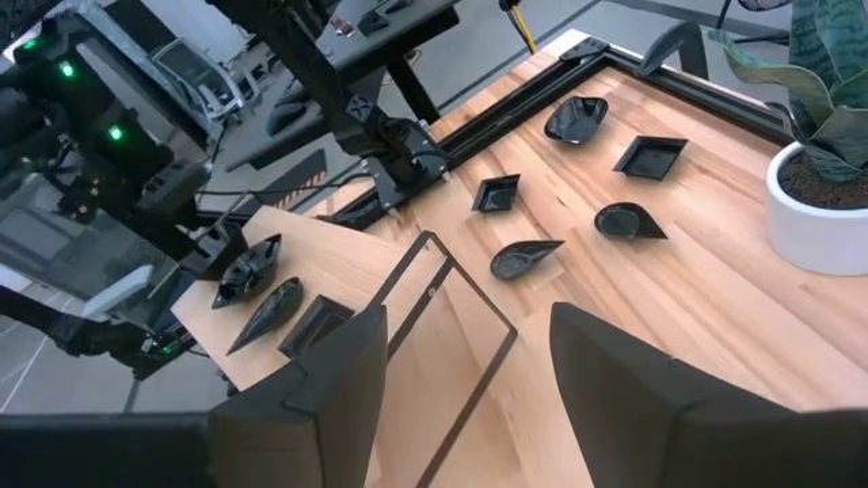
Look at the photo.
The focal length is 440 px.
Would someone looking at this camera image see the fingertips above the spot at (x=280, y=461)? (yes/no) Yes
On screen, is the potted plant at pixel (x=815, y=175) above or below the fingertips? Above
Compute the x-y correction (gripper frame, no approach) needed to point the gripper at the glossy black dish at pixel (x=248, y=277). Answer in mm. 216 left, 150 down
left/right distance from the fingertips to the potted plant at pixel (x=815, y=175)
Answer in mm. 288 right
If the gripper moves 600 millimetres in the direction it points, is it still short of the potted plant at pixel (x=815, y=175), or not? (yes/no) No
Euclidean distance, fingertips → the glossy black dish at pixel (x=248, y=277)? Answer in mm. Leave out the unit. 442
